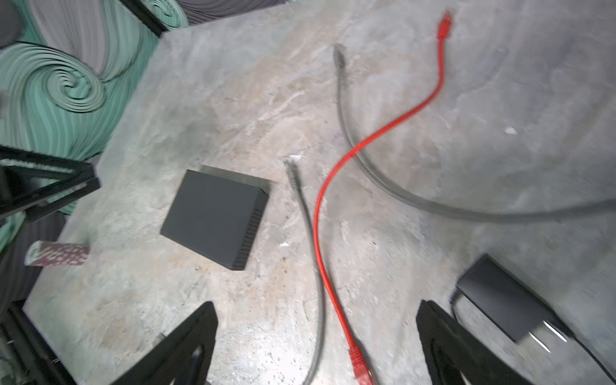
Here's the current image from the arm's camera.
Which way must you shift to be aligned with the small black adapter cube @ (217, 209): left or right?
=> Easy: left.
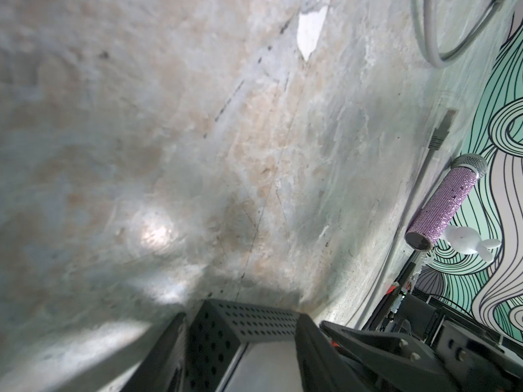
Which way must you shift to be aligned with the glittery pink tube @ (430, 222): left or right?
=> Easy: right.
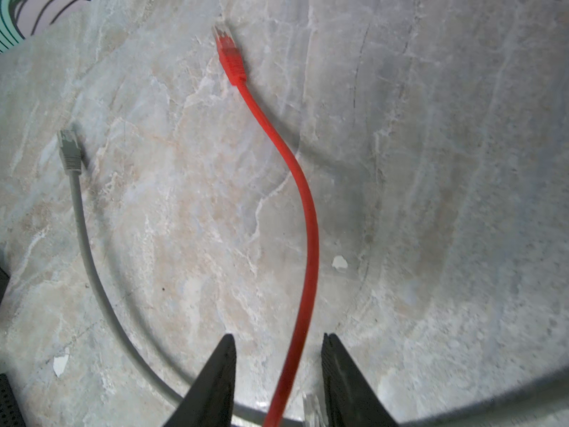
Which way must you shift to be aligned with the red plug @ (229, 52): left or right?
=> Easy: left.
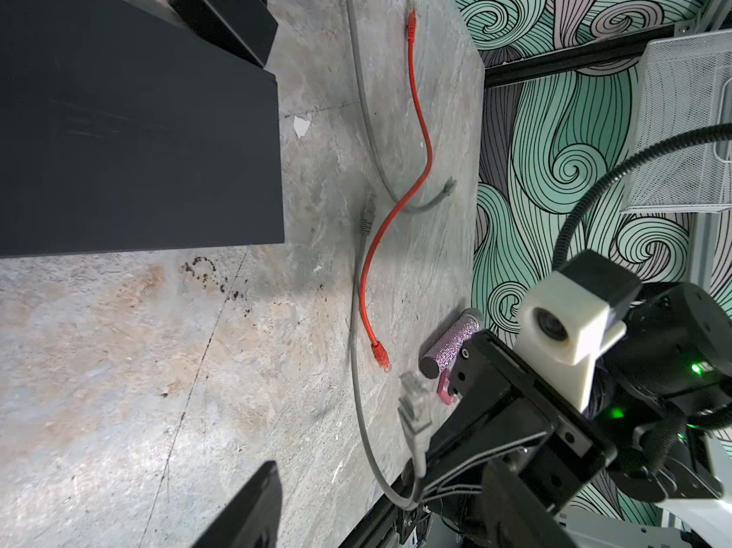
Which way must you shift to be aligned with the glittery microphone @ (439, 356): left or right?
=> Easy: right.
